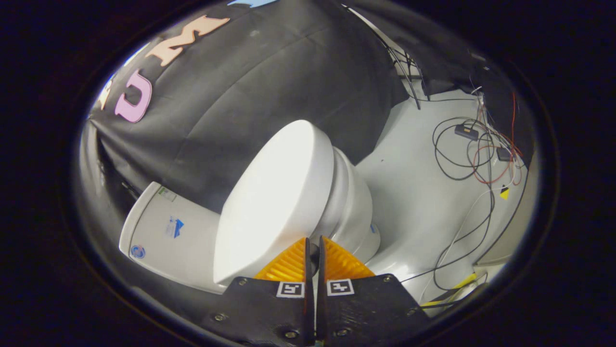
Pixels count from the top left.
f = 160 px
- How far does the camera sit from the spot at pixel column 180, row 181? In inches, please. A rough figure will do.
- 24 inches.
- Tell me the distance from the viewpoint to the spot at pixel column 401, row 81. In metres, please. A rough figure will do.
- 0.64 metres.
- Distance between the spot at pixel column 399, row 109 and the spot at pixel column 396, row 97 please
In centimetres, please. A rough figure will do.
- 9 centimetres.
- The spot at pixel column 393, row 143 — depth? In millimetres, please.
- 666 millimetres.
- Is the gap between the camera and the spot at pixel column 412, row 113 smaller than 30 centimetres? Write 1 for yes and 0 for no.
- 0
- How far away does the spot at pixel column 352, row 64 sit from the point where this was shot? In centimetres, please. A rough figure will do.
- 47 centimetres.
